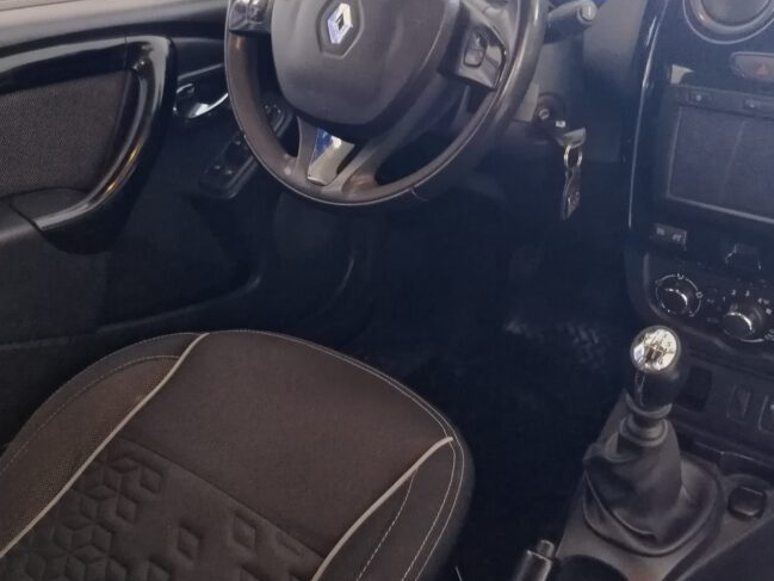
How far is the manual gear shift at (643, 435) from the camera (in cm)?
77.7
